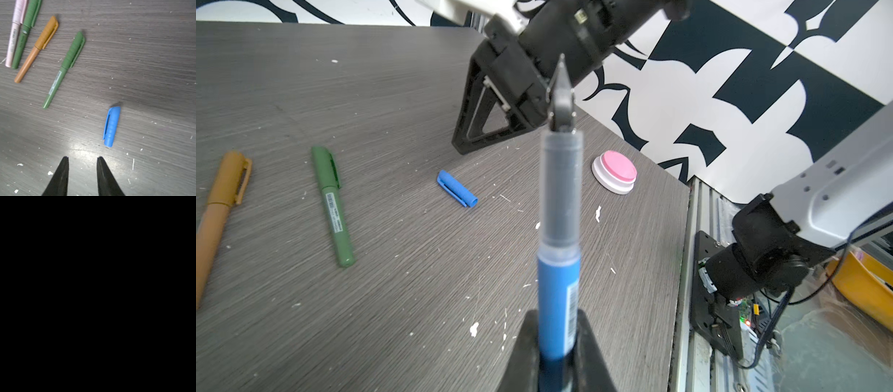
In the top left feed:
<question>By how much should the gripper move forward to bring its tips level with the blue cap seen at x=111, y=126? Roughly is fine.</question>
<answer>7 centimetres.</answer>
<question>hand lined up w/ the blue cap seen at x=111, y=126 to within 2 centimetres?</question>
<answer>Nope.</answer>
